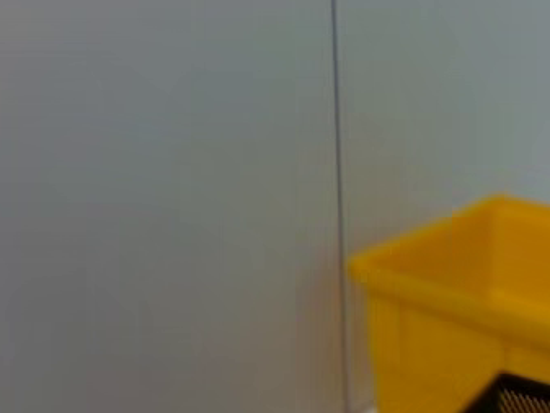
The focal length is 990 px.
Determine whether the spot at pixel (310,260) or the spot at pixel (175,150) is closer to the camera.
The spot at pixel (175,150)
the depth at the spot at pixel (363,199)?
568 mm
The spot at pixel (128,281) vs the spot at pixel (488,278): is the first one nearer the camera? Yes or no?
Yes
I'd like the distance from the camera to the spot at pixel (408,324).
506 mm
